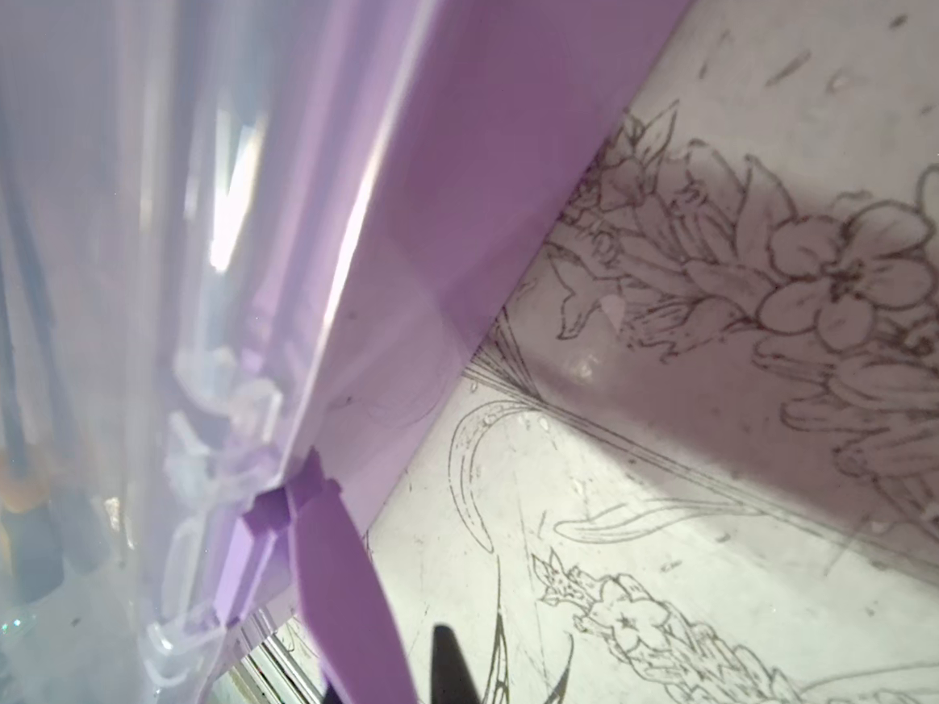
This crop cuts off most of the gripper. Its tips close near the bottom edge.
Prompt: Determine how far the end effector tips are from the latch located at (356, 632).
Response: Approximately 1.0 in

